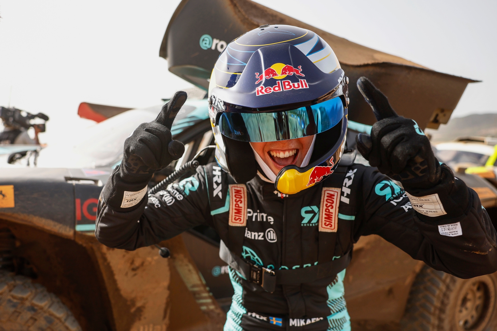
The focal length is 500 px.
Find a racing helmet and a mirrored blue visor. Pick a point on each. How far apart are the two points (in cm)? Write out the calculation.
Racing helmet: pixel (278, 101), depth: about 91.7 cm
Mirrored blue visor: pixel (282, 122), depth: about 92.6 cm
Difference across the image: about 3.9 cm
Depth difference = 92.6 - 91.7 = 0.9 cm
Total distance = sqrt(difference across the image^2 + depth difference^2) = sqrt(3.9^2 + 0.9^2) = 4.0 cm
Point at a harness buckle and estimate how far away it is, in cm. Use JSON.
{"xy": [263, 277], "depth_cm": 97.6}
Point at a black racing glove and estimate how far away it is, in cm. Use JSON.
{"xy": [144, 157], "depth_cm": 85.9}
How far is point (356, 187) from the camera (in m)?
0.987
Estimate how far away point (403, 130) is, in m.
0.812
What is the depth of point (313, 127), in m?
0.936
